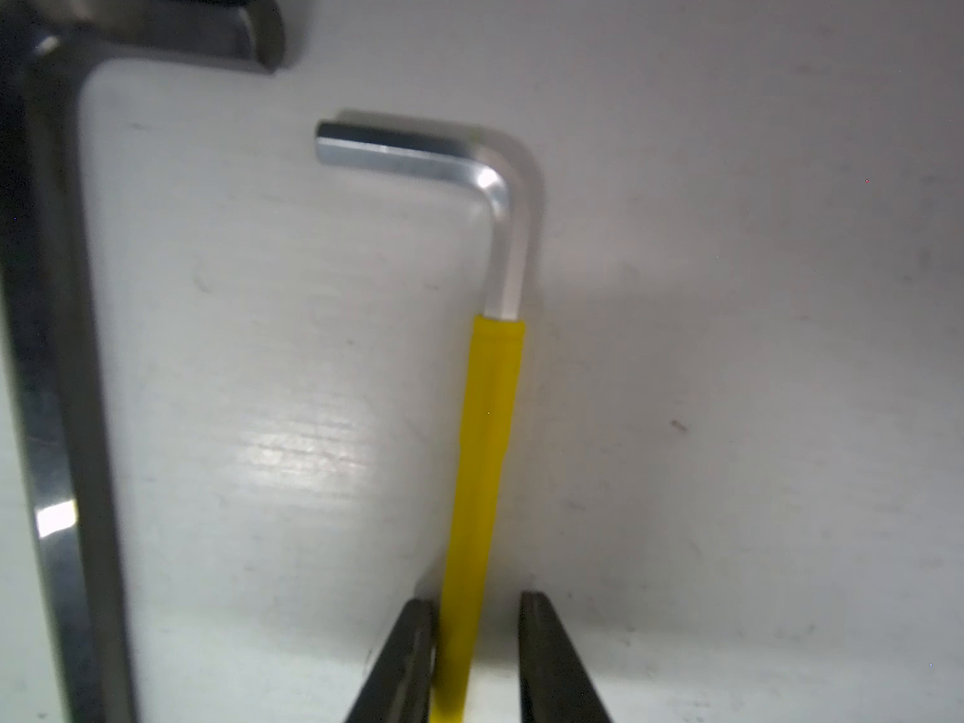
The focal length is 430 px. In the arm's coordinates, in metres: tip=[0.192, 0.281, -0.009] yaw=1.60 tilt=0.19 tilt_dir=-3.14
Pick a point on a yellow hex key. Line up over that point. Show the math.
Yellow hex key: pixel (485, 459)
Spot straight below the gripper: (467, 619)
Offset right in the image ≈ 0.003 m
Offset up in the image ≈ 0.042 m
Image right, in the arm's axes = (cos(yaw), sin(yaw)) = (cos(1.60), sin(1.60)) = (-0.029, 1.000)
Image up, in the arm's axes = (-sin(yaw), cos(yaw)) = (-1.000, -0.029)
Move = offset right × image right + offset up × image up = 0.003 × (-0.029, 1.000) + 0.042 × (-1.000, -0.029) = (-0.042, 0.002) m
Goal = tip + move = (0.192, 0.281) + (-0.042, 0.002) = (0.150, 0.283) m
Length of the move = √((-0.042)² + 0.002²) = 0.042 m
Already lined up (within 0.02 m)? 0.042 ≥ 0.02, so no
